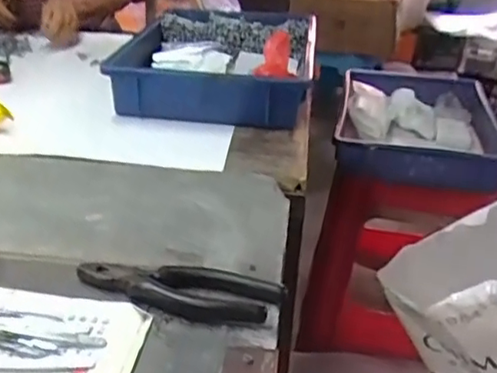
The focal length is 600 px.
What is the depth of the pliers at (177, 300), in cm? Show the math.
Edges: (76, 269), (284, 301)
Physical size across the line of sight ~ 16.7 cm
Apparent size = sqrt((284 - 76)**2 + (301 - 269)**2) = 210 px
Depth = focal length * physical size / apparent size = 600 * 16.7 / 210 = 47.7 cm
